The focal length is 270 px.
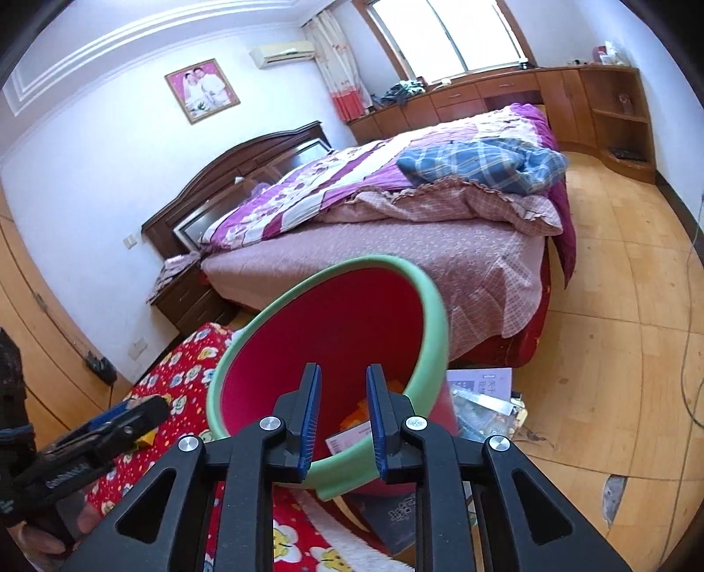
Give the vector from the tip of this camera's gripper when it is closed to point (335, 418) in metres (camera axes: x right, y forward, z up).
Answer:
(-0.018, 0.280, -0.151)

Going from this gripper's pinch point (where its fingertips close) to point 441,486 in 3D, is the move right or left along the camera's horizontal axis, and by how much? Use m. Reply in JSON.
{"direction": "right", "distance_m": 0.022}

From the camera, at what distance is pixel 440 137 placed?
3.782 feet

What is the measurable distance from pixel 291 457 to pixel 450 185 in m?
0.53

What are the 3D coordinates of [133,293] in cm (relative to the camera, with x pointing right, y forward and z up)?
(-161.4, 161.1, 6.1)

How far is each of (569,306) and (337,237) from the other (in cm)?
82.4

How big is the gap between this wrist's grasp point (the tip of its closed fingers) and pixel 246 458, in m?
0.07

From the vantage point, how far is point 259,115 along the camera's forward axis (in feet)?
6.96

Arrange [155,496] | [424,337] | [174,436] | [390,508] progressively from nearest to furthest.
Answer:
[155,496] < [424,337] < [174,436] < [390,508]

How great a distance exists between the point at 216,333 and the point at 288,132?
258.9 cm

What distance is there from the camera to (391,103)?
2.38 metres

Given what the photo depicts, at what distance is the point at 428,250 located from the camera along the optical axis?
1.673ft

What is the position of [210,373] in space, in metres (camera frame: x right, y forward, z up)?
(-0.185, 0.329, -0.099)

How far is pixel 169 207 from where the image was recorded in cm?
170.7

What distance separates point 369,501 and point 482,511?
35.2 centimetres

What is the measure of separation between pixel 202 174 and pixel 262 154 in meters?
0.63

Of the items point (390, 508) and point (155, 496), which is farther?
point (390, 508)

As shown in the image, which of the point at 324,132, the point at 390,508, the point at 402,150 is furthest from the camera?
the point at 324,132

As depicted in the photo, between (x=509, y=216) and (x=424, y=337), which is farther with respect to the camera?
(x=509, y=216)

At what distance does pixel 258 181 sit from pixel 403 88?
5.936 feet

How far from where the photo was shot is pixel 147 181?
5.127ft

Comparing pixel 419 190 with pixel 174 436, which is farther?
pixel 419 190

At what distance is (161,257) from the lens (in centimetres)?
174.6

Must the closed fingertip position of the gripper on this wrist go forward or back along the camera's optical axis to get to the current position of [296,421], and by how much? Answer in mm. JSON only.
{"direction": "back", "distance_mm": 48}

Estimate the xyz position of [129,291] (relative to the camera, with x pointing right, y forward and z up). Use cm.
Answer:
(-164.2, 158.4, 7.7)

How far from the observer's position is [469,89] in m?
1.77

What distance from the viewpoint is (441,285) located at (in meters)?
0.49
